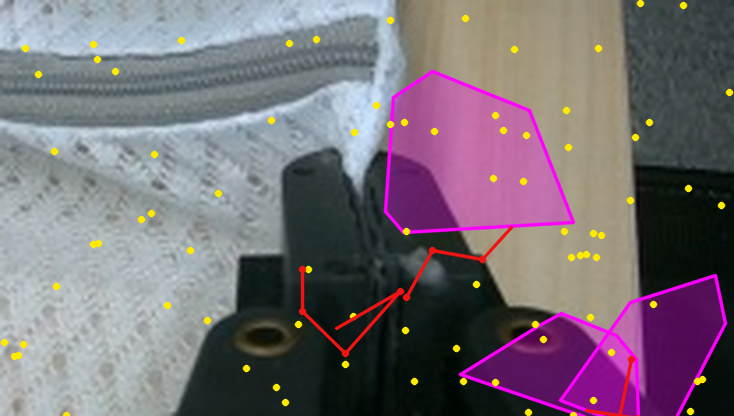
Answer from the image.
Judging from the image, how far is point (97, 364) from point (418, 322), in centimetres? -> About 5.0 centimeters.
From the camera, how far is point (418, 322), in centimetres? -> I'd say 7.9 centimeters.
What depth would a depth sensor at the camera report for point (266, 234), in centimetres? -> Roughly 12.0 centimeters from the viewpoint.
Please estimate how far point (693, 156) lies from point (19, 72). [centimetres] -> Somewhere around 100.4 centimeters.
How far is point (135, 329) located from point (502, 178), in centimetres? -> Somewhere around 7.0 centimeters.
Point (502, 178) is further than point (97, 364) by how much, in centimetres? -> The gap is 3.7 centimeters.
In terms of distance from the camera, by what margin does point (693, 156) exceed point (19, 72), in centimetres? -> 88.1 centimeters farther.
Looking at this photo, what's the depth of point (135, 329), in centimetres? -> Depth: 10.9 centimeters.
